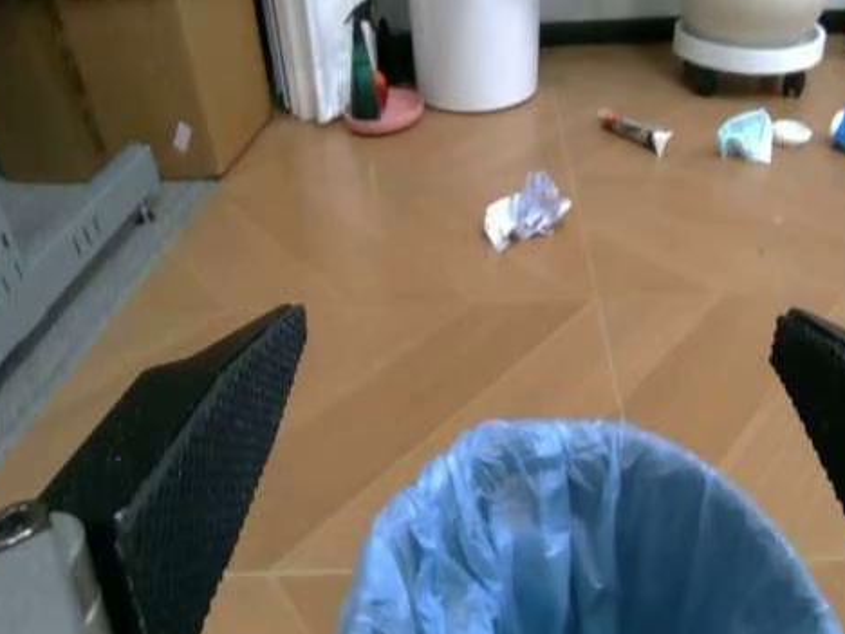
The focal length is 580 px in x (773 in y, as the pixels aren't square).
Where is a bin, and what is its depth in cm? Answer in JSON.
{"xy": [596, 589], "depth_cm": 38.1}
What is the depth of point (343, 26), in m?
1.36
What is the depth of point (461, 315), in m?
0.87
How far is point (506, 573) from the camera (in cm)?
37.2
